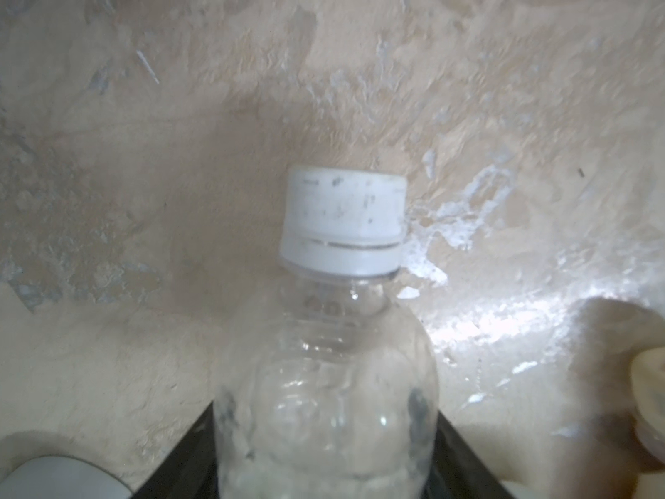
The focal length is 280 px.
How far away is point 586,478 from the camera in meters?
0.13

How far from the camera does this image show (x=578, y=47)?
0.290 feet

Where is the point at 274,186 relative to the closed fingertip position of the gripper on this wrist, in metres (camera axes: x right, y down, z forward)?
(-0.016, -0.071, 0.008)

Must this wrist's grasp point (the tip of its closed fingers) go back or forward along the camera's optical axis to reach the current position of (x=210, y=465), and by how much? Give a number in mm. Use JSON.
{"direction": "back", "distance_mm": 27}

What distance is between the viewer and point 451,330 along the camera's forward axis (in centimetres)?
11.5

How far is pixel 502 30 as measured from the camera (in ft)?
0.29

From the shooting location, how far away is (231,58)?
93 mm

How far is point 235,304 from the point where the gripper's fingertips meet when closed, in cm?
4.9

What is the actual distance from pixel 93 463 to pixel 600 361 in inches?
9.50

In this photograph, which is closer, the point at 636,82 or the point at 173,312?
the point at 636,82

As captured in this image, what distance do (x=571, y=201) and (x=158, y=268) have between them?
15.8 centimetres

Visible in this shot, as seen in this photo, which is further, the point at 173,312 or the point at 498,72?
the point at 173,312

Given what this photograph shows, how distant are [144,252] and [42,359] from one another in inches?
3.19

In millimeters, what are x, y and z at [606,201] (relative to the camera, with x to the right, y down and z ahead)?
(93, -15, 100)

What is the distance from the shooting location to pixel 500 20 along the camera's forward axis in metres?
0.09

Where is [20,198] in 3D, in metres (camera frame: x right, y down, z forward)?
(-0.131, -0.020, 0.110)

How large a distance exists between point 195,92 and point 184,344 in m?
0.10

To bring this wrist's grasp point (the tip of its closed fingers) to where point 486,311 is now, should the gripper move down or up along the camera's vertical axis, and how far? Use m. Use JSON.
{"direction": "up", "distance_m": 0.026}

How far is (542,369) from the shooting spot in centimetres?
11.7

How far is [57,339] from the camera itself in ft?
0.41

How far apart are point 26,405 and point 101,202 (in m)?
0.12

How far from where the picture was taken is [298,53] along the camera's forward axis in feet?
0.30

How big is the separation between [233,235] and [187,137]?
0.04 m

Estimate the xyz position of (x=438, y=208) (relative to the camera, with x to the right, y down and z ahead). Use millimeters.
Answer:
(38, -14, 103)
